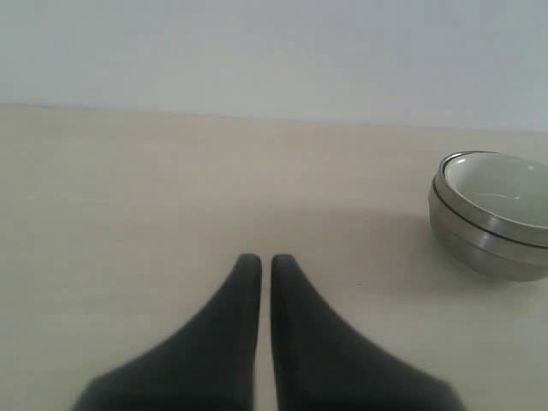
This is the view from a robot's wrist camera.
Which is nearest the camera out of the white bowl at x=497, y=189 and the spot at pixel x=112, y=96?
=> white bowl at x=497, y=189
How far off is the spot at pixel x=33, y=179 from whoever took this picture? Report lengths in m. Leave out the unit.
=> 0.485
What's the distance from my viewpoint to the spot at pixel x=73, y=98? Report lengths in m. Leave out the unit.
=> 0.654
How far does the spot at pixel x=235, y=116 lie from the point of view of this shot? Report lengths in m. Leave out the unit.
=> 0.678
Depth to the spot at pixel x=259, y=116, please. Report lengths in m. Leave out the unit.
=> 0.680
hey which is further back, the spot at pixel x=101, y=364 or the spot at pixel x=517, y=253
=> spot at pixel x=517, y=253
